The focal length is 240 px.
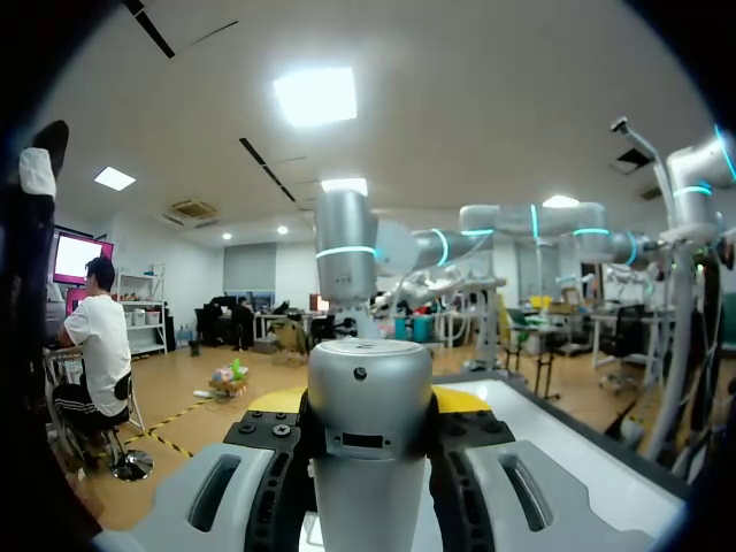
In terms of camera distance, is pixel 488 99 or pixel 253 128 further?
pixel 253 128

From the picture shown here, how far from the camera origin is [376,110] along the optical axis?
173.4 centimetres

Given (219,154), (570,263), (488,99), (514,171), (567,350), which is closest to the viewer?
(488,99)

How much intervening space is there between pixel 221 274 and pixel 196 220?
1.940m

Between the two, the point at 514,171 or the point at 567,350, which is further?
the point at 567,350

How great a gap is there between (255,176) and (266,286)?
2993mm

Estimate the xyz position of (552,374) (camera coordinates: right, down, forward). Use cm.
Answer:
(230.4, 116.0, 236.8)

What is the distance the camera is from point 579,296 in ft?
9.912

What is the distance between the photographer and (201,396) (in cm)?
193.8

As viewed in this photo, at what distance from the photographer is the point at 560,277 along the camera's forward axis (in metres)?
3.922

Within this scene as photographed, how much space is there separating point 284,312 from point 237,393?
9.137 ft

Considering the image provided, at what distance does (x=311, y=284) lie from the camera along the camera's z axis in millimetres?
5110

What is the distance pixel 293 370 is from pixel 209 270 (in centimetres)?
357.1

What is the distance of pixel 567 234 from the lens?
1.899 feet

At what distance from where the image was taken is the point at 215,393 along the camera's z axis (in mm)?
2090

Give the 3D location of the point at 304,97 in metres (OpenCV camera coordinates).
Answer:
(-0.539, -1.448, 1.413)

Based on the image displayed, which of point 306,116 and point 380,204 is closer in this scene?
point 306,116

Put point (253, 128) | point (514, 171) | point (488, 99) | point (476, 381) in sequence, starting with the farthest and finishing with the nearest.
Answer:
point (514, 171)
point (253, 128)
point (488, 99)
point (476, 381)

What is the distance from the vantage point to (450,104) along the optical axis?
1583mm

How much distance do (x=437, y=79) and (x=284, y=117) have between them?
133.4 centimetres

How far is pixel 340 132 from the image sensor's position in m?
2.032

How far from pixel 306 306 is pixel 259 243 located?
6.152 ft

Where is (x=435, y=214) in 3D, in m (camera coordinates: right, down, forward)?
(1.104, -1.265, 4.180)
